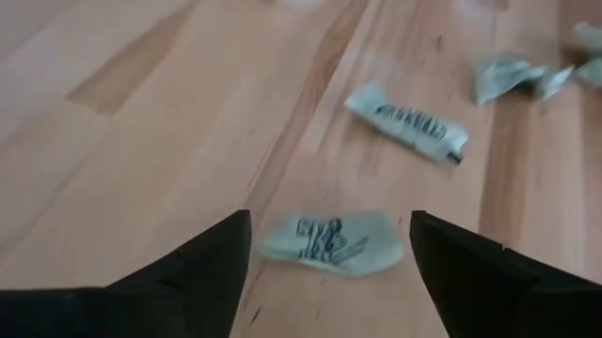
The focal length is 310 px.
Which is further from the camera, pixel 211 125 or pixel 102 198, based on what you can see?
pixel 211 125

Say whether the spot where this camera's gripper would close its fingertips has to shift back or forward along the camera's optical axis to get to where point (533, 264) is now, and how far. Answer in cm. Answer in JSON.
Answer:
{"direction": "back", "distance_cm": 4.2}

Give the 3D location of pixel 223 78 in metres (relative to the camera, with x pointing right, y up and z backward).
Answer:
(-0.046, 0.052, -0.169)

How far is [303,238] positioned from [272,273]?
0.019 m

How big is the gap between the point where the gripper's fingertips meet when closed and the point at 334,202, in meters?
0.027

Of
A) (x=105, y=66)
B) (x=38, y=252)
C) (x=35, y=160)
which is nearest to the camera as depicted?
(x=38, y=252)

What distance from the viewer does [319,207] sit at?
13.5 centimetres

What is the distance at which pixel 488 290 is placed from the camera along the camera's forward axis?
6.8 cm

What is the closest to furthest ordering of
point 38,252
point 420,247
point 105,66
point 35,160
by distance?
point 420,247, point 38,252, point 35,160, point 105,66

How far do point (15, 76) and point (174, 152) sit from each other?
108 mm

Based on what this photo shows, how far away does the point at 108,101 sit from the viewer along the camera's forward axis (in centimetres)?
16.0

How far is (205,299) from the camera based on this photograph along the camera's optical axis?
0.069m

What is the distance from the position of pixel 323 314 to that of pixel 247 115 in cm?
10.0

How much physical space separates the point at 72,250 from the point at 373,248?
0.399ft

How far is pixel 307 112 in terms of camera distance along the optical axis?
0.159m

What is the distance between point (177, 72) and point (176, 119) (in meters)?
0.034

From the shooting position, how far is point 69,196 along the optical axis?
0.441 feet

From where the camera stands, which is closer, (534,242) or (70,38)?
(534,242)

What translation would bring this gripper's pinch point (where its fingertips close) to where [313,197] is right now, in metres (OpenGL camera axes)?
(-0.007, 0.007, -0.027)

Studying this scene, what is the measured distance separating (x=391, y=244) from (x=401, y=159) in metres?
0.046

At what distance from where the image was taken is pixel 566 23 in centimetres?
19.7

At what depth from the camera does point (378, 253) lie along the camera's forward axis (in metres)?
0.118

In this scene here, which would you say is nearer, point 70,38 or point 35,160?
point 35,160

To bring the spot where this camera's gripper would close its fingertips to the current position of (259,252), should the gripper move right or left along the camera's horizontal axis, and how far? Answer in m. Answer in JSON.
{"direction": "left", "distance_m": 0.029}

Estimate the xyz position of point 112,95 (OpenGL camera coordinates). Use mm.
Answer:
(-103, 41, -162)

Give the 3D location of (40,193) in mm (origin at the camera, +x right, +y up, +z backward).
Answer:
(-118, -10, -134)

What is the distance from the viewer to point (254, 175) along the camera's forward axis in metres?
0.141
